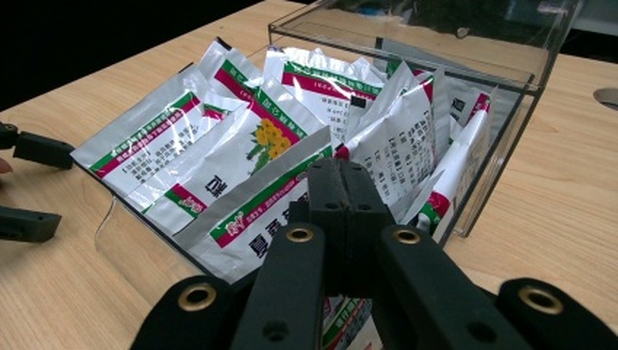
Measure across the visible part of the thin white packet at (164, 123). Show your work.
Actual span ≈ 6.6 cm
Endpoints: (95, 176), (211, 89)
Span in pixels = √((211 - 95)² + (176 - 89)²) = 145 px
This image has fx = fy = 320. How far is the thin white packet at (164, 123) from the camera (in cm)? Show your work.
Depth = focal length · actual span / span in pixels = 320 · 6.6 / 145 = 14.6 cm
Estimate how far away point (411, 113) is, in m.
0.12
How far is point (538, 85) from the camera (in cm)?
13.6
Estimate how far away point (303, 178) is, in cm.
10.7
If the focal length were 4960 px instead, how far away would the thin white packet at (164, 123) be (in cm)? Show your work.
Depth = focal length · actual span / span in pixels = 4960 · 6.6 / 145 = 225.8 cm
